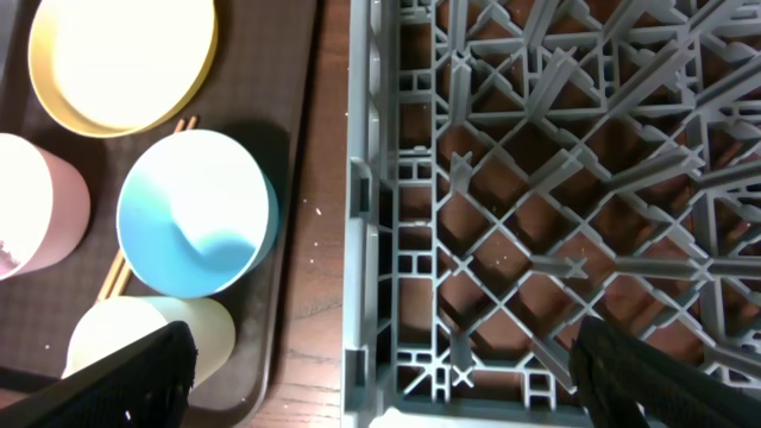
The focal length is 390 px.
[request] In this wrist-cam shot, is the blue bowl seen at 195,214 on the left or the right side of the fingers?
[reply] My answer: left.
[request] how much further does the gripper need to advance to be level with the blue bowl seen at 195,214
[reply] 21.4 cm forward.
